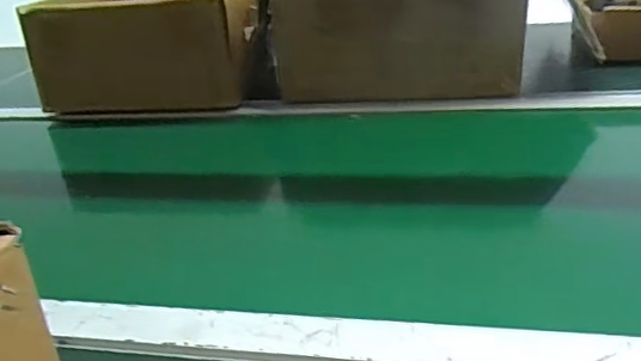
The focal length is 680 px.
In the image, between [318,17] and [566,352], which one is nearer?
[566,352]

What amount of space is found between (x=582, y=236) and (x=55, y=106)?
71.3 cm

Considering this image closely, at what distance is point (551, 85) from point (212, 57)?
0.61 m

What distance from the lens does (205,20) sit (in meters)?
0.81

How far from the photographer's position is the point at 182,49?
0.85 metres

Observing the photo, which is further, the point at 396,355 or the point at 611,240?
the point at 611,240

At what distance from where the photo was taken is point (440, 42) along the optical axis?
79.1 cm

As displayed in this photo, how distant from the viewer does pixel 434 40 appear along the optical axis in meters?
0.79

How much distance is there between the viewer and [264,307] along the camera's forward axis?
0.94 m

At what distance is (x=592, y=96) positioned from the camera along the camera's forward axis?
2.672 feet

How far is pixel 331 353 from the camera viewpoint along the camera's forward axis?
413 mm

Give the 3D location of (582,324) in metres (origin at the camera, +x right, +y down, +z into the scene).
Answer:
(0.326, 0.179, 0.852)

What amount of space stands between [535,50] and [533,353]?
842mm

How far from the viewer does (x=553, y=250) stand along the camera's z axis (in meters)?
0.86

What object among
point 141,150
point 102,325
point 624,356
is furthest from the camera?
point 141,150

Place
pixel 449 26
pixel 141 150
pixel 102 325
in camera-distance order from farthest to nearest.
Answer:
pixel 141 150 > pixel 449 26 > pixel 102 325

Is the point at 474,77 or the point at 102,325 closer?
the point at 102,325

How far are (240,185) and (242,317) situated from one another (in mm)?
485

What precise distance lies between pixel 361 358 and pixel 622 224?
56.4 cm

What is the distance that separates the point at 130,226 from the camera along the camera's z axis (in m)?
0.98

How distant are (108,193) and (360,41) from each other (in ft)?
1.45

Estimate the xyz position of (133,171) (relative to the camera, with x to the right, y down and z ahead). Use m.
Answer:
(-0.275, -0.013, 0.988)

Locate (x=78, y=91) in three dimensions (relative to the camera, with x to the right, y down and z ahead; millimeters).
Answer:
(-329, -121, 914)
